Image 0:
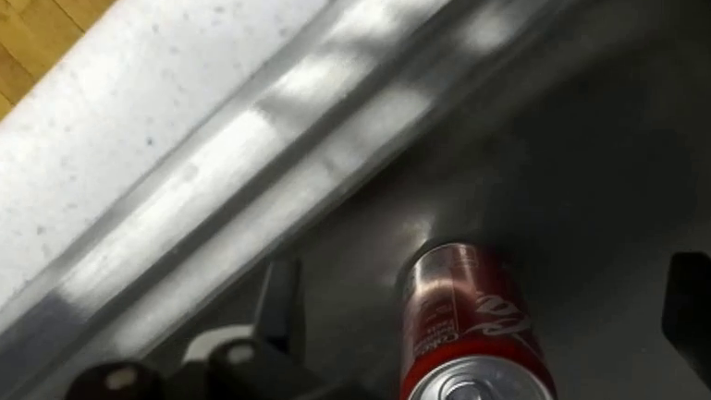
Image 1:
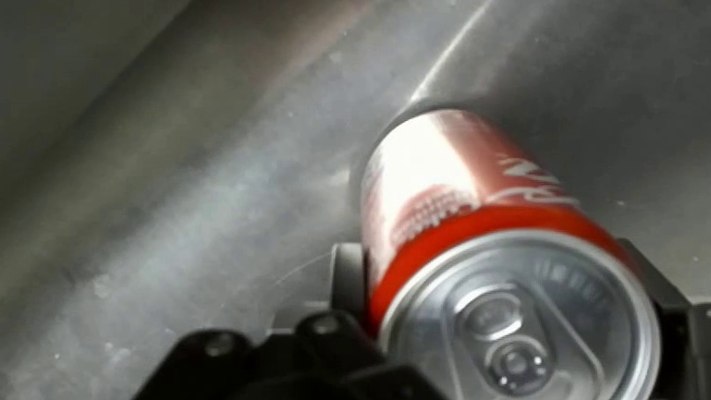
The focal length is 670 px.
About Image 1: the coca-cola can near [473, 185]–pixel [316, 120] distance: 84 mm
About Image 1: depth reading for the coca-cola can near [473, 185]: 147 mm
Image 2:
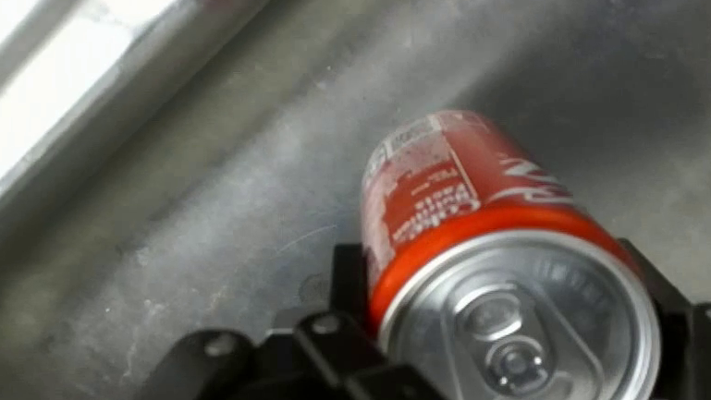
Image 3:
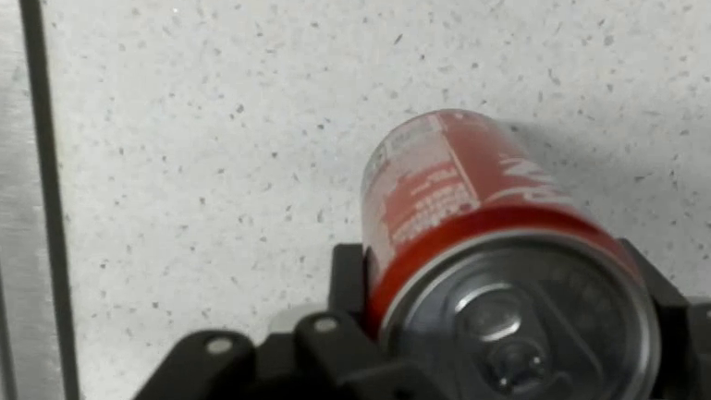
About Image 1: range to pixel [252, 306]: 242 mm
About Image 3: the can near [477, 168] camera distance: 156 mm
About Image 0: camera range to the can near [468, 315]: 254 mm
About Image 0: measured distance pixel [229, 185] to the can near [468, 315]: 111 mm
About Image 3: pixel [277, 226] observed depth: 271 mm
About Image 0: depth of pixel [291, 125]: 185 mm
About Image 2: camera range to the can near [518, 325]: 134 mm
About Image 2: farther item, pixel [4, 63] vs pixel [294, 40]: Pixel [294, 40]
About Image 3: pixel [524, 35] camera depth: 238 mm
